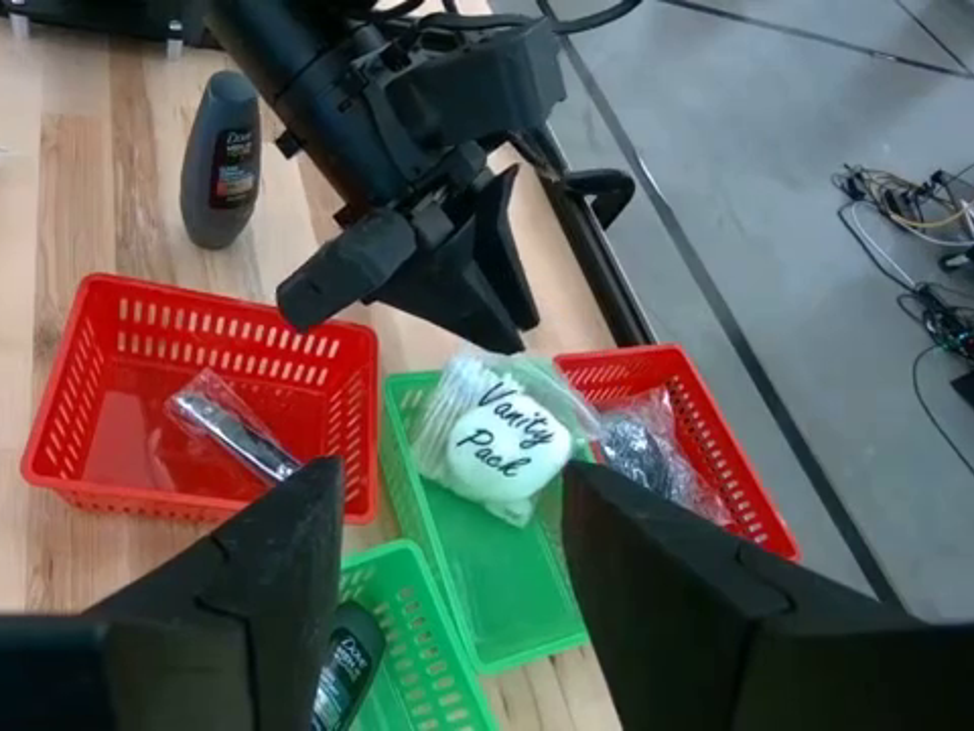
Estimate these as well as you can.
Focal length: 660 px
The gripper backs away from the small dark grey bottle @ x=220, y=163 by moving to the right.
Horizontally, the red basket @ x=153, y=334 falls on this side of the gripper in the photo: left
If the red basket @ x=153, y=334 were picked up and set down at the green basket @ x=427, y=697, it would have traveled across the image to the right.
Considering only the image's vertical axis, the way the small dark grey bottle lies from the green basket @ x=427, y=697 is up.
